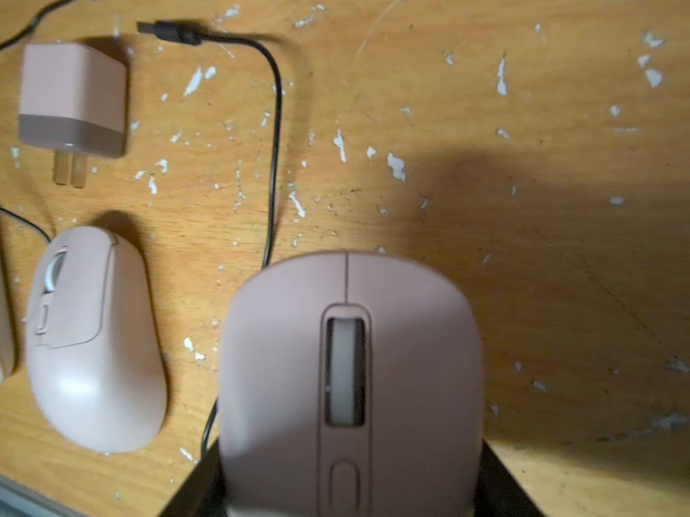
Q1. what depth is the spot at (41, 104) at
Roughly is fine.
A1. 146 mm

Q2. For this image, determine the depth of the spot at (247, 471). Roughly is fine.
A2. 66 mm

Q3. When you look at this picture and think about how far things are from the camera, which would you say is nearer, the spot at (180, 221) or the spot at (646, 394)?
A3. the spot at (646, 394)

Q4. Compute the depth of the spot at (41, 414) in camera coordinates. Roughly is fine.
A4. 206 mm

Q5. The spot at (341, 19) — depth? Roughly is fine.
A5. 130 mm

Q6. I'd like to know the distance between the spot at (41, 104) and the spot at (284, 224). Roughly is fine.
A6. 124 mm

Q7. How far is the spot at (247, 471) to the spot at (180, 221)? Roughly is fine.
A7. 127 mm

Q8. If I'm looking through this camera, how far away is the spot at (284, 224)? Roughly is fine.
A8. 145 mm

